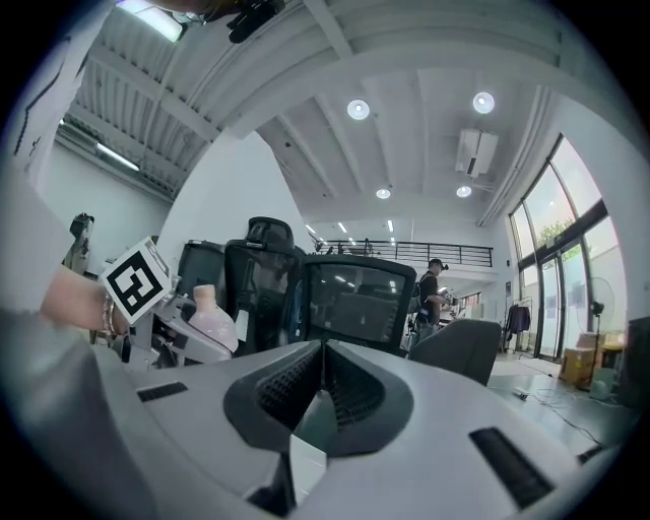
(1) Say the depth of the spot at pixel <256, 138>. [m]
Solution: Estimated at 2.069 m.
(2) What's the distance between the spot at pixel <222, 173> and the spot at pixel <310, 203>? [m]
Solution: The distance is about 5.909 m.
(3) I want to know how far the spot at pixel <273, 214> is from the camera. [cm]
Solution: Depth: 279.9 cm.
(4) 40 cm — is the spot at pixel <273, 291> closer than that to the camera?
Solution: no
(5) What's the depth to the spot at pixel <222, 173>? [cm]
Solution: Looks like 144.2 cm.
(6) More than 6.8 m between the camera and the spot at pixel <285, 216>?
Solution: no
